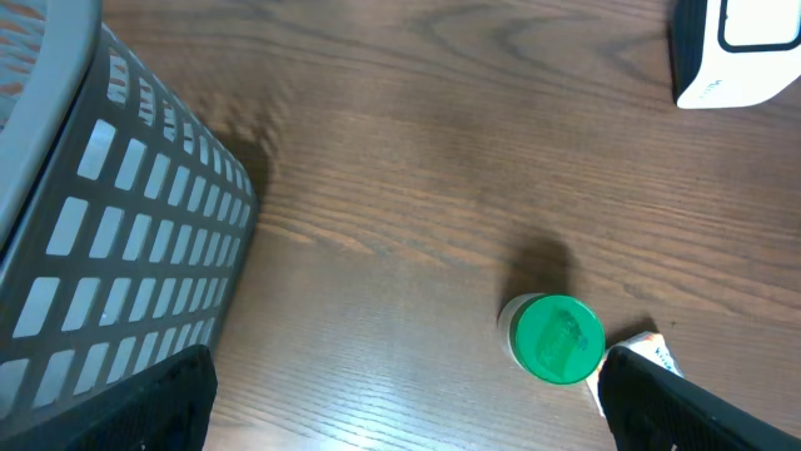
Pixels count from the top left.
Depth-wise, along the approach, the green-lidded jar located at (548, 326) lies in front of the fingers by 17 cm.
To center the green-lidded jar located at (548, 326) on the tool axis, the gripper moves 11 cm right and 13 cm down.
